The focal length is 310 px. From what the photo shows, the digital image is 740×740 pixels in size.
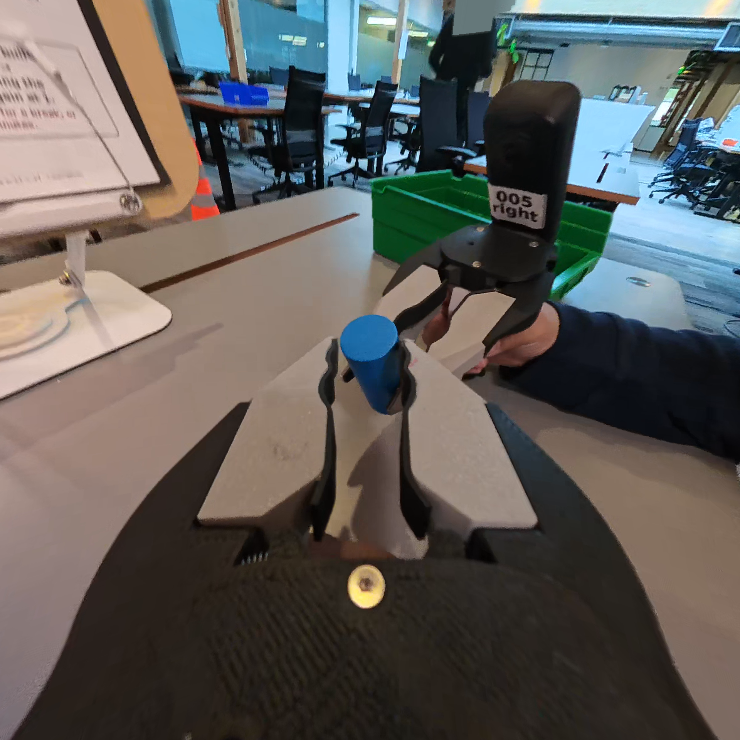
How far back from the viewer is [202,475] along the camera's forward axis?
0.236 feet

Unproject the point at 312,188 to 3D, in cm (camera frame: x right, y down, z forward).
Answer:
(-61.3, -192.8, 330.2)

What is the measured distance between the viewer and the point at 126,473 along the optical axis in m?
0.206

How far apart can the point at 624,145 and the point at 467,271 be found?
3.438 m

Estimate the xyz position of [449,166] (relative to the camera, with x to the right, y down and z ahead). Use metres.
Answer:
(0.490, -1.254, 1.912)

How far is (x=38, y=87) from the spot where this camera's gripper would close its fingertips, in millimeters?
262

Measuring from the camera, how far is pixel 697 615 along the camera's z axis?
0.178 m

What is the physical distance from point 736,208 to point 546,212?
7.090 metres

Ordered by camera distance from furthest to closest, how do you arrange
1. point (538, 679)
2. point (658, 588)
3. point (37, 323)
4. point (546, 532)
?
point (37, 323) > point (658, 588) > point (546, 532) > point (538, 679)

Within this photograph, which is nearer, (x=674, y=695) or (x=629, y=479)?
(x=674, y=695)

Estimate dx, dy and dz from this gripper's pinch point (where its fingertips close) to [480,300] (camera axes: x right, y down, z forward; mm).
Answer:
(69, -29, 39)

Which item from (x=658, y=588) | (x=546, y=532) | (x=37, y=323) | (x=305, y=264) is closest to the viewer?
(x=546, y=532)

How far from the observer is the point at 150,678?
0.041m

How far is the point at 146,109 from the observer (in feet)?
0.772

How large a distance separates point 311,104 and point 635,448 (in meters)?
3.237

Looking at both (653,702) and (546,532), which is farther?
(546,532)

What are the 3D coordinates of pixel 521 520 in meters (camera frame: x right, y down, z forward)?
(0.031, 0.031, 0.064)

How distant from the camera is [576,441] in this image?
0.263 meters

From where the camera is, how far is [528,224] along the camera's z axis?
0.210 m

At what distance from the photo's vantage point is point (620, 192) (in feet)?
4.287

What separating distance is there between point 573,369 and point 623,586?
252 millimetres

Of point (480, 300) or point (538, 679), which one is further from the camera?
point (480, 300)

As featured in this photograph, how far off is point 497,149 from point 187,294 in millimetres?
352

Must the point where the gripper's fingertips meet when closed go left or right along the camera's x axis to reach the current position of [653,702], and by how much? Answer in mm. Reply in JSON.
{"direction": "right", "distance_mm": 38}

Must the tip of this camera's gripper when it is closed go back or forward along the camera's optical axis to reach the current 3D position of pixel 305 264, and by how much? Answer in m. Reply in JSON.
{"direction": "forward", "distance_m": 0.309}

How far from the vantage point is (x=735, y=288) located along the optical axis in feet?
8.419

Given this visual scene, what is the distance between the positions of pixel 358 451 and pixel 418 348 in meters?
0.136
